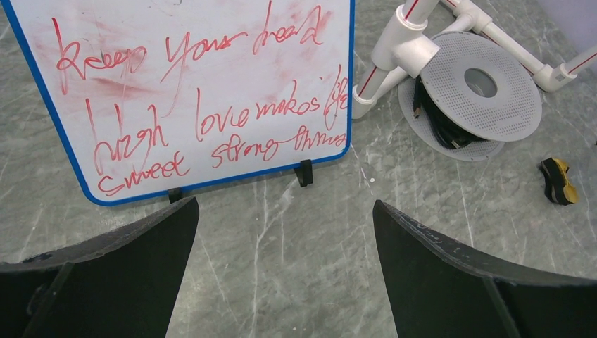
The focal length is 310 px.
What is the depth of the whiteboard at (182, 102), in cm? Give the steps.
Physical size ~ 30.0 cm
Edge pixels: (45, 102), (350, 102)
Apparent size = 350 - 45 = 305 px
Depth = focal length * physical size / apparent size = 310 * 30.0 / 305 = 30.5 cm
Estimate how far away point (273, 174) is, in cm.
38.8
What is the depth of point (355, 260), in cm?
36.6
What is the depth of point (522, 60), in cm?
56.1
